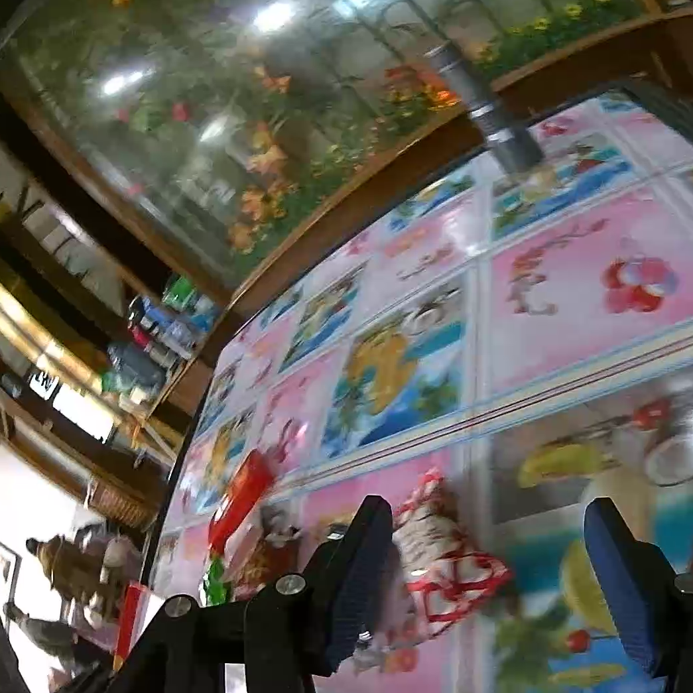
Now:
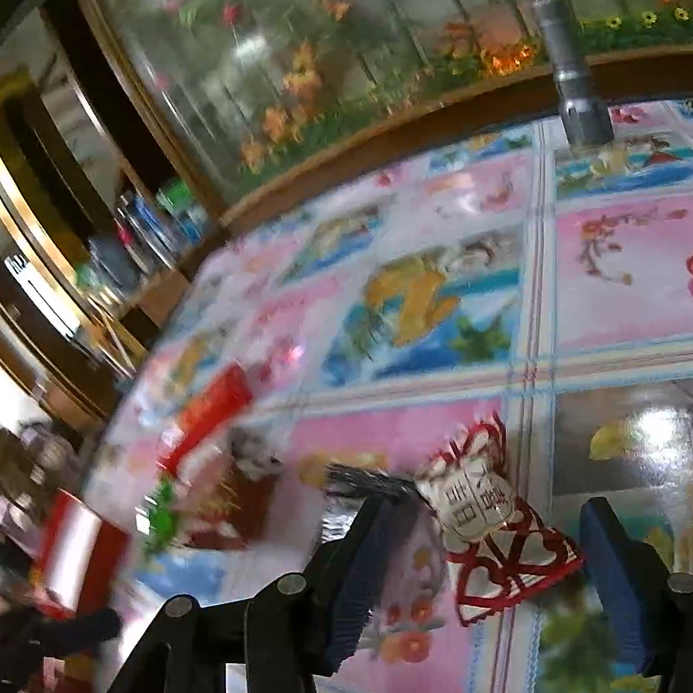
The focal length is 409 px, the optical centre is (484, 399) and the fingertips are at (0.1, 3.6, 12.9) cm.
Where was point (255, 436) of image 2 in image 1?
[279, 510]
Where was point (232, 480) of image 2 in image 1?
[264, 550]
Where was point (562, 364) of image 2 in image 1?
[497, 405]
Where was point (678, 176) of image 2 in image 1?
[600, 182]
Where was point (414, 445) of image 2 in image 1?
[392, 498]
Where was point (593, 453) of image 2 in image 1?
[523, 482]
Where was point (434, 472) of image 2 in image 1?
[397, 521]
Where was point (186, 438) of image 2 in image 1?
[227, 520]
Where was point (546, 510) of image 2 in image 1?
[489, 537]
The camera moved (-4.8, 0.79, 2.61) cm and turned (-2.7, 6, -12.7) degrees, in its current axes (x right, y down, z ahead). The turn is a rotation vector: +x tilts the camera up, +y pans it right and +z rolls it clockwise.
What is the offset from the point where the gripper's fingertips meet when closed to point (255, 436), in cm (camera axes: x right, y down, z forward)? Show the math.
Match in image 1: (279, 510)
Lens distortion: too large to triangulate
Estimated depth ≈ 22.4 cm
Right of the camera ≈ -14.2 cm
Down from the camera ≈ 2.3 cm
From the fingertips = (right, down, depth) - fingertips = (-14.2, 2.3, 22.4) - (0.1, 3.6, 12.9) = (-14.3, -1.3, 9.5) cm
Between the fingers? no
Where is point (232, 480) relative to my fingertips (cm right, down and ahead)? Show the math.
Match in image 1: (264, 550)
Lens distortion: too large to triangulate
Estimated depth ≈ 17.1 cm
Right of the camera ≈ -12.4 cm
Down from the camera ≈ 4.0 cm
From the fingertips = (right, down, depth) - fingertips = (-12.4, 4.0, 17.1) - (0.1, 3.6, 12.9) = (-12.5, 0.4, 4.2) cm
Between the fingers? no
